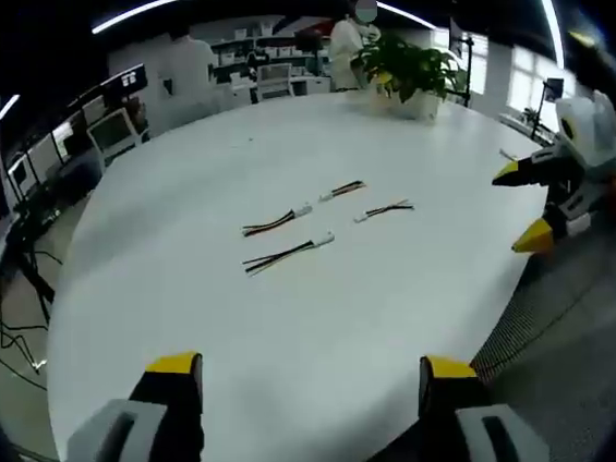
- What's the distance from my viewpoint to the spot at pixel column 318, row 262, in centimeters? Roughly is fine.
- Looks like 23 cm.
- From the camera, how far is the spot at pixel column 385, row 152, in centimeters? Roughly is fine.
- 44 cm, roughly.
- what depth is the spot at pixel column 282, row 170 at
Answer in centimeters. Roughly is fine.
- That's 39 cm.
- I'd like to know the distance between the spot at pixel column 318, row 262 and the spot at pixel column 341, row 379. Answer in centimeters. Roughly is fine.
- The distance is about 12 cm.
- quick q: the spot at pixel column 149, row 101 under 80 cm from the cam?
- No
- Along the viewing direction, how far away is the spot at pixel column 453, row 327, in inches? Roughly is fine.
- Somewhere near 6 in.
